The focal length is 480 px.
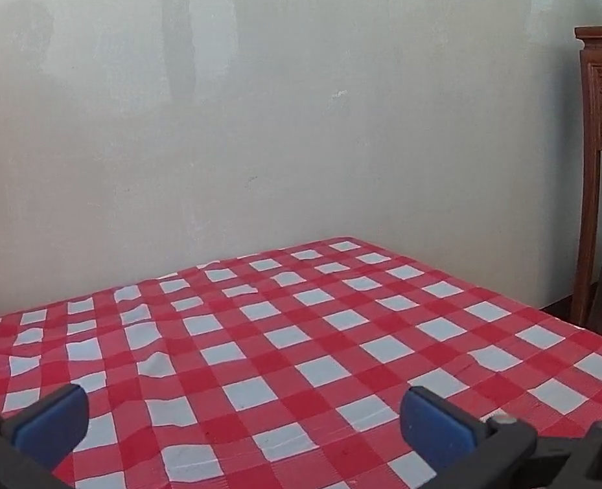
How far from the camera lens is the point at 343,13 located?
62.5 cm

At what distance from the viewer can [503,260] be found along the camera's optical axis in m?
0.867

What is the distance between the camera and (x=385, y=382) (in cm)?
31.4

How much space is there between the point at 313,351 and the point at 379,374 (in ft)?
0.198

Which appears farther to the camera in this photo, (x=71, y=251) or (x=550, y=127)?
(x=550, y=127)

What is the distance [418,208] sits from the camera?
0.743 m

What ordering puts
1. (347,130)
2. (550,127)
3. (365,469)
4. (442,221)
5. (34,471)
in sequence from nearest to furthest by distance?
1. (34,471)
2. (365,469)
3. (347,130)
4. (442,221)
5. (550,127)

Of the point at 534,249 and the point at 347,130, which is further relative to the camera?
the point at 534,249

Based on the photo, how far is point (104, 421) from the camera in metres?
0.285

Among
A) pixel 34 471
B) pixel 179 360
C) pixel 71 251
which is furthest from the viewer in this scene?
pixel 71 251

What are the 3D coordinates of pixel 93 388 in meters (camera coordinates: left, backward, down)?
(0.153, -0.324, 0.107)

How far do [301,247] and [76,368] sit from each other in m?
0.344

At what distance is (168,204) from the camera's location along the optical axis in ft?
1.866

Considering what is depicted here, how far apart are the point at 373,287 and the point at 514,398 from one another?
0.221m

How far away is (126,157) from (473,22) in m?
0.612

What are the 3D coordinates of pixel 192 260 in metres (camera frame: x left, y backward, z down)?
(0.136, -0.595, 0.020)

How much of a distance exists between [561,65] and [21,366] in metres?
1.062

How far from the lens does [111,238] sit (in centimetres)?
54.4

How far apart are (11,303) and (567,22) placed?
114.9cm

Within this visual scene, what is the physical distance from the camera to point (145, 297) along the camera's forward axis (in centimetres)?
49.7

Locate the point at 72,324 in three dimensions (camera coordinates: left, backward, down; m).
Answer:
(0.227, -0.441, 0.079)

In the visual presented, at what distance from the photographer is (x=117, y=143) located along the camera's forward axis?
527 millimetres

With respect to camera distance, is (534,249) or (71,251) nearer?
(71,251)
